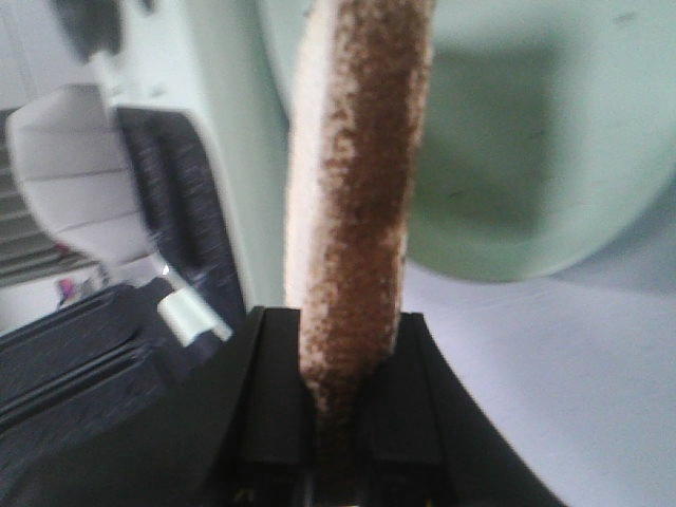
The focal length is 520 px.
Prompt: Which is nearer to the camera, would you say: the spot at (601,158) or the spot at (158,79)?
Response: the spot at (601,158)

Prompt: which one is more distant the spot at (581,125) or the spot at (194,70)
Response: the spot at (194,70)

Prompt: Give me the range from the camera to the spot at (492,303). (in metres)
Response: 0.204 metres

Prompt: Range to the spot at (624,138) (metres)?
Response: 0.136 metres

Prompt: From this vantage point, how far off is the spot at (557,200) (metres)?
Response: 0.159 metres

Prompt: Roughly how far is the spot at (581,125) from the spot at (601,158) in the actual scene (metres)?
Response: 0.011 metres

